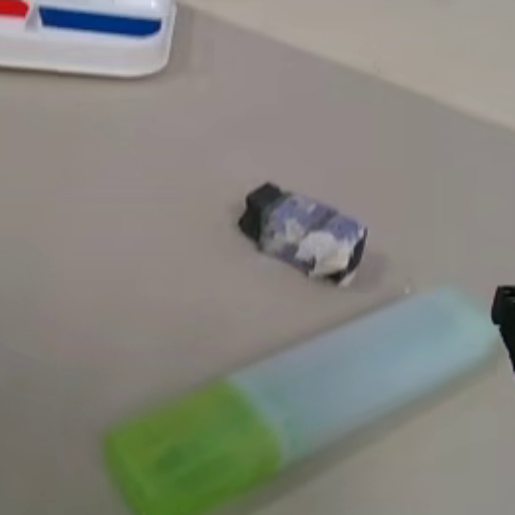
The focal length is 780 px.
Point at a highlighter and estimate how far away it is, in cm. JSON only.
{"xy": [301, 401], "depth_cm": 18.8}
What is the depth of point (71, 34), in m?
0.308
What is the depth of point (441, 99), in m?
0.330
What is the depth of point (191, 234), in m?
0.256
